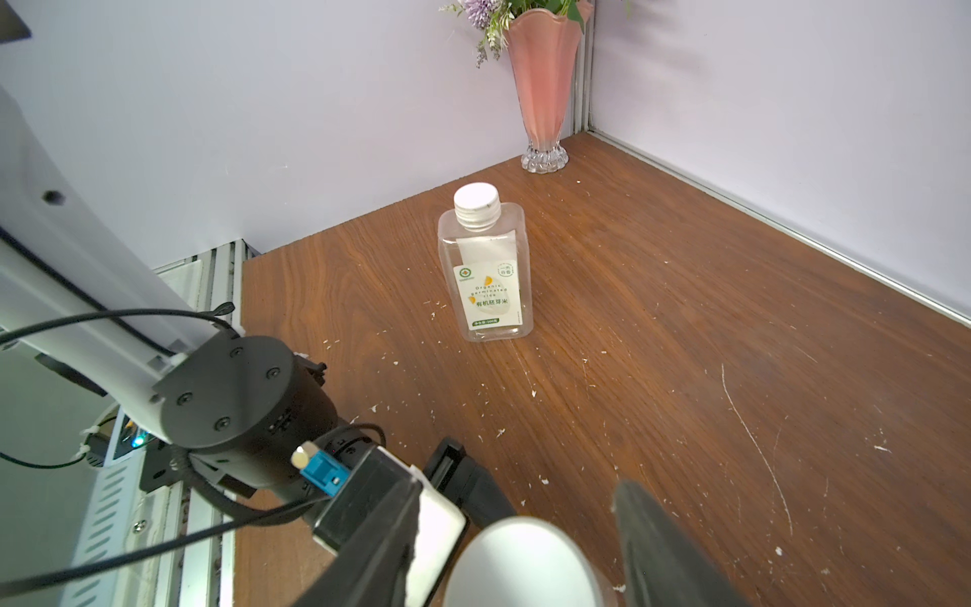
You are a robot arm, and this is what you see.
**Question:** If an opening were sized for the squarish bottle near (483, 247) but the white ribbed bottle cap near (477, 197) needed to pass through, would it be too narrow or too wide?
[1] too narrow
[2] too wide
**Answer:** 2

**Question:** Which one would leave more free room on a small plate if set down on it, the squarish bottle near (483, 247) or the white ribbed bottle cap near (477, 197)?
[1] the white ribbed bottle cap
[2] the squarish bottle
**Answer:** 1

